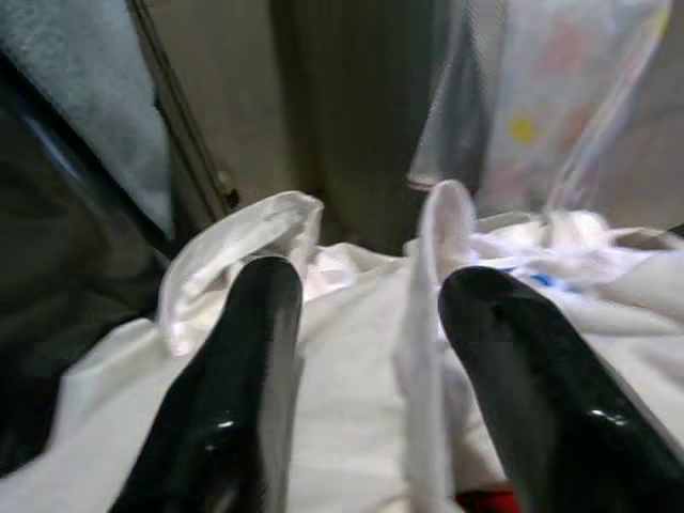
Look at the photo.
Of pixel [311, 170] and pixel [595, 327], which one is farther from the camera? Pixel [311, 170]
Of pixel [190, 286] and pixel [49, 103], which one is farther from the camera? Pixel [190, 286]
Of pixel [370, 448] and pixel [497, 247], which one is farther from the camera? Pixel [497, 247]
what is distance of pixel [653, 234] to the camera
Answer in metres. About 0.241 meters
Compute the norm of the vector from pixel [497, 247] to pixel [370, 448]. Answer in metres. About 0.121 meters
How far is it from pixel [595, 327] over to pixel [653, 234]? Answer in metres. About 0.128 meters
Estimate the real-world distance between pixel [190, 286] and pixel [311, 170]. Answer in metres. About 0.705 meters
